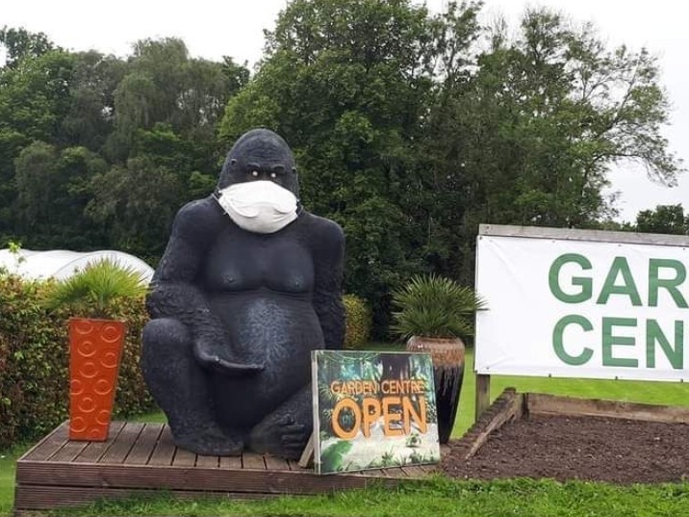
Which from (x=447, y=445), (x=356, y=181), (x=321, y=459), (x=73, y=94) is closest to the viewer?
(x=321, y=459)

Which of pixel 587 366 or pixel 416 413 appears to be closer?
pixel 416 413

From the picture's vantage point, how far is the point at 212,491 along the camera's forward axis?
18.2 ft

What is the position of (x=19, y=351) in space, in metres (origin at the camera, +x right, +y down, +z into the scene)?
(-3.47, 1.00, 9.31)

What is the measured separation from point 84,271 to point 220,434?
1857 millimetres

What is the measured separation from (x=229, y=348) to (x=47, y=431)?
4920 mm

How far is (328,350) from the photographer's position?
585cm

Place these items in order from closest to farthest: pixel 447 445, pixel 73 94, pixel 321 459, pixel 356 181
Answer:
pixel 321 459 → pixel 447 445 → pixel 356 181 → pixel 73 94

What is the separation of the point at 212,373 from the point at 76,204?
120 feet

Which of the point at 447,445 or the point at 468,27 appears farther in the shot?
the point at 468,27

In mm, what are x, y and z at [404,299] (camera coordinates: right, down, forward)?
(513, 353, 7454)

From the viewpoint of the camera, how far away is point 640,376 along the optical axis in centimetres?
779

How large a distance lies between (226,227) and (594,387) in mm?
11694

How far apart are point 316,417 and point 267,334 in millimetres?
758

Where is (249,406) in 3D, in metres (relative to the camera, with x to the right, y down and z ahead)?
(-0.66, 1.03, 6.07)

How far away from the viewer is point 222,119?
114 ft

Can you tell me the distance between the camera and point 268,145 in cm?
652

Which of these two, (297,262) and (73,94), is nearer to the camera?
(297,262)

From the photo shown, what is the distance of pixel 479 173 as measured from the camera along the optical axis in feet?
105

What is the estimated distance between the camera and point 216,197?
640cm

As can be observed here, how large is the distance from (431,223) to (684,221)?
10650mm

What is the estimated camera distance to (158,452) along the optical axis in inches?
237

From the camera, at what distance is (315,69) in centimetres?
3006
